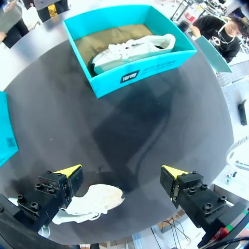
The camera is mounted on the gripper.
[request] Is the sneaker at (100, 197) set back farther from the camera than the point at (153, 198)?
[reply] No
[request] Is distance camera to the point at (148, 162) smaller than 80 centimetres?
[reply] Yes
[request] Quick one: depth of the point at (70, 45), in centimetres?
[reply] Around 33 centimetres
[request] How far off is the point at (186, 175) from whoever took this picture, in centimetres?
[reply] Around 7 centimetres
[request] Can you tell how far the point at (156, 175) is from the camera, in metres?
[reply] Around 0.37 metres
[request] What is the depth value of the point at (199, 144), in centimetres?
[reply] Around 40 centimetres
